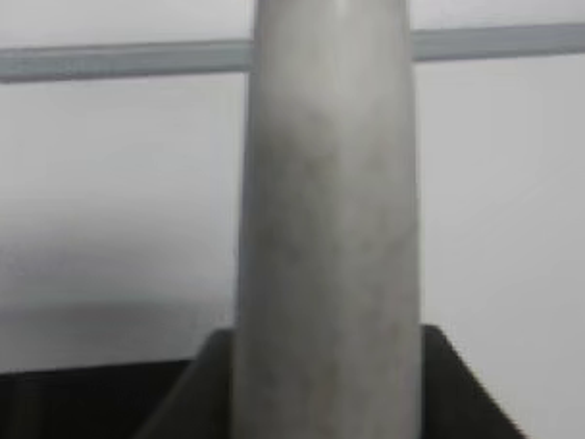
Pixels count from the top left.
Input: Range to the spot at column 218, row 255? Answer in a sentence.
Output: Looking through the camera, the spot at column 218, row 255 is about 11.7 in away.
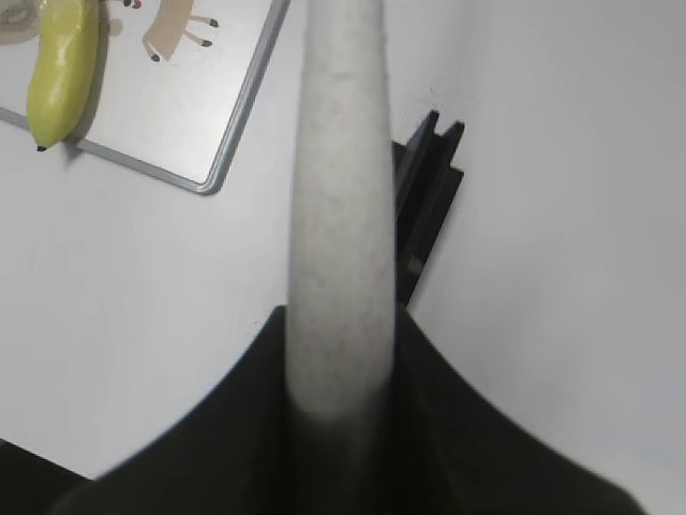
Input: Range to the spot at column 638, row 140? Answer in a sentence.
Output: Looking through the camera, the spot at column 638, row 140 is about 15.5 in away.
